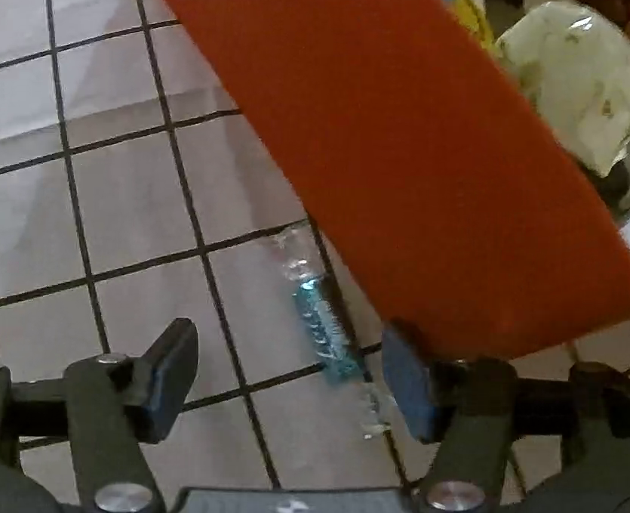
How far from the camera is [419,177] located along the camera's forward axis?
124mm

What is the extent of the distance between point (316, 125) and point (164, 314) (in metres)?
0.077

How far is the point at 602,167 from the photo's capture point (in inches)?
7.16

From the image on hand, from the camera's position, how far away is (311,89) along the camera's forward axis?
0.146 m

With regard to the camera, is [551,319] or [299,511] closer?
[299,511]

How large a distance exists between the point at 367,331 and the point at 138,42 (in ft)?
0.460

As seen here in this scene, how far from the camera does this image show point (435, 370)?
0.340 feet

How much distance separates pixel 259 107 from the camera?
184 millimetres

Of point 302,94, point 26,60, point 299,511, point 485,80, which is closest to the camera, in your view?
point 299,511

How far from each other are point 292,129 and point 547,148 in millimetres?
98

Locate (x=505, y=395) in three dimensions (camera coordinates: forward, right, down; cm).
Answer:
(9.0, 3.2, 2.4)

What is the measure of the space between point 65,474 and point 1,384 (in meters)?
0.088

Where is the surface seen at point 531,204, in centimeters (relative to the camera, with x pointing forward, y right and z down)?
(9.6, 3.9, -0.9)

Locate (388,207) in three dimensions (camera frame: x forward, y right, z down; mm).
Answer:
(143, 19, -12)

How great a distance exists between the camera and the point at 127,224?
18.4cm

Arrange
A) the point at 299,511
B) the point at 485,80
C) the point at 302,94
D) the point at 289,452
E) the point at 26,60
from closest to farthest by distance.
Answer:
the point at 299,511, the point at 485,80, the point at 302,94, the point at 289,452, the point at 26,60

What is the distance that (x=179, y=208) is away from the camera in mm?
188

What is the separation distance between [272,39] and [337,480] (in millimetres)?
135

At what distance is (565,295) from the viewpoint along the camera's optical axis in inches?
3.92

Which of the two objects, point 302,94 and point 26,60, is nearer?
point 302,94

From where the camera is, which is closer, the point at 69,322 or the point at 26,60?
the point at 69,322

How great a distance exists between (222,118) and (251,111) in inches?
0.57

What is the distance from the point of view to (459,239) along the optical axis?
12.3cm
